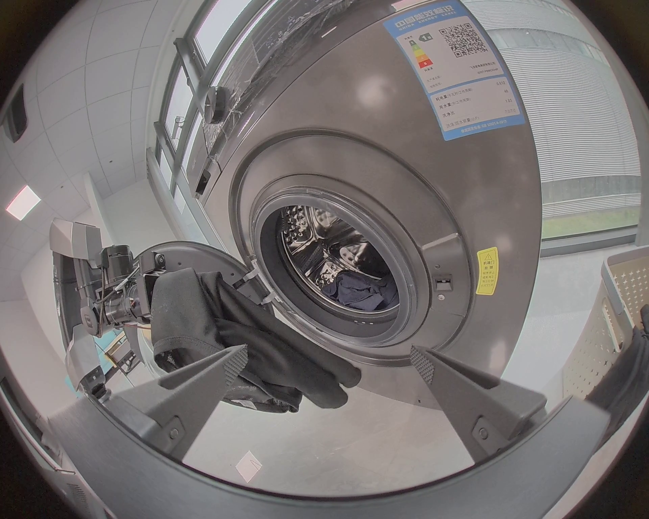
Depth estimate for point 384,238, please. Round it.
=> 18cm.
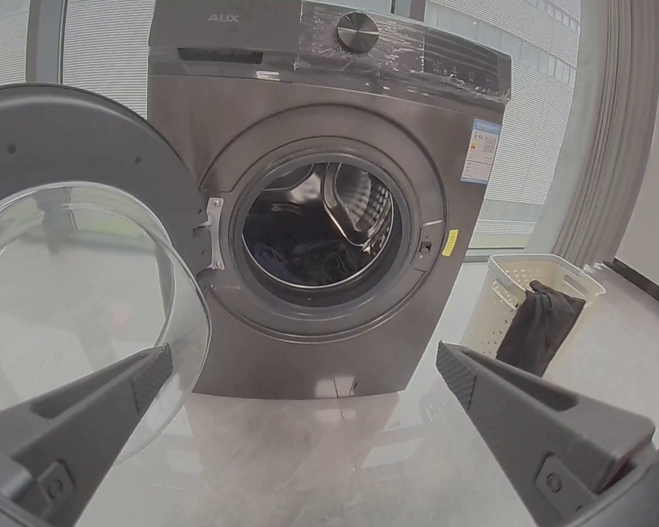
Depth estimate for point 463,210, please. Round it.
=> 50cm.
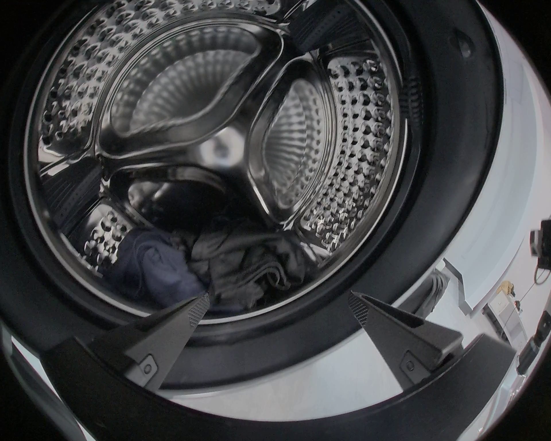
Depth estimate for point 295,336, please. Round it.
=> 14cm.
